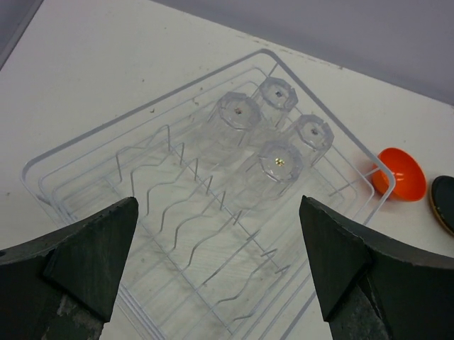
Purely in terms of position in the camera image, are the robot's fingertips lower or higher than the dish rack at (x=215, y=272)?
higher
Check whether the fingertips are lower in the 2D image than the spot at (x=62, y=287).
no
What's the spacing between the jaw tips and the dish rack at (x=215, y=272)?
~10.6 inches
